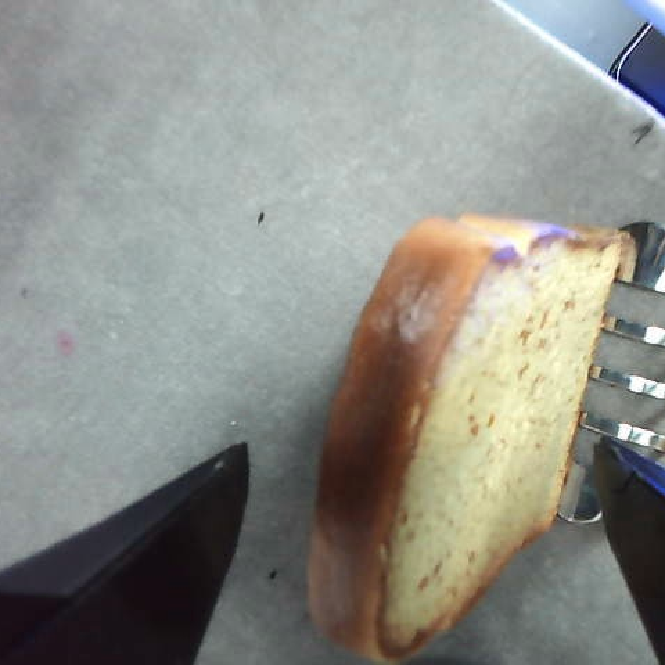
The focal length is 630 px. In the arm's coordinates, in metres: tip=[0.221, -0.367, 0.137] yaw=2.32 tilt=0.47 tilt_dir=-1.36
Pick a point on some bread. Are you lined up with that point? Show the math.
Bread: pixel (456, 409)
Spot straight below the gripper: (421, 460)
Error right in the image ≈ 0.008 m
Error up in the image ≈ 0.012 m
Image right, in the arm's axes = (cos(yaw), sin(yaw)) = (cos(2.32), sin(2.32)) = (-0.681, 0.732)
Image up, in the arm's axes = (-sin(yaw), cos(yaw)) = (-0.732, -0.681)
Move = error right × image right + error up × image up = 0.008 × (-0.681, 0.732) + 0.012 × (-0.732, -0.681) = (-0.014, -0.002) m
New position = tip + move = (0.221, -0.367) + (-0.014, -0.002) = (0.207, -0.369) m
Length of the move = √((-0.014)² + (-0.002)²) = 0.014 m
Lined up (within 0.02 m)? 0.014 < 0.02, so yes
